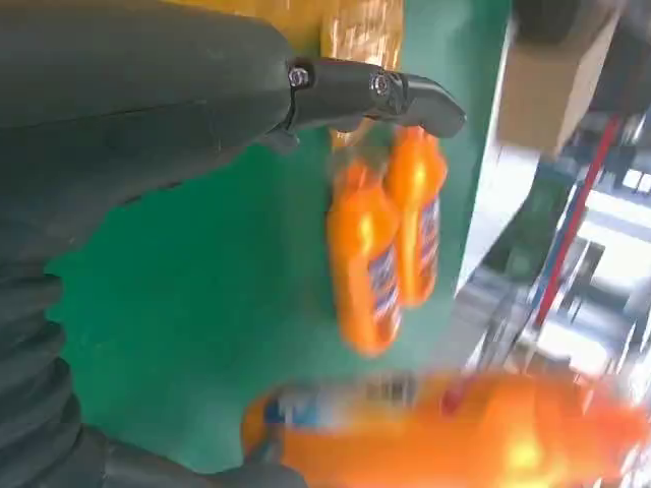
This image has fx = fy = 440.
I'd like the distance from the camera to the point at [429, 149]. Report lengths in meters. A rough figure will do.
About 0.51 meters.

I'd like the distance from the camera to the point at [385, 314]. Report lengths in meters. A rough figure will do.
About 0.54 meters.

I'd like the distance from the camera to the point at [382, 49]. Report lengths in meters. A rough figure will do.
About 0.45 meters.

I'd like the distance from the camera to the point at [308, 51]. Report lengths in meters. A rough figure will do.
About 0.37 meters.

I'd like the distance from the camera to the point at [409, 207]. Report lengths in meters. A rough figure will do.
About 0.52 meters.

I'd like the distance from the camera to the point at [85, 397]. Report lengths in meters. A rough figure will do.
About 0.33 meters.

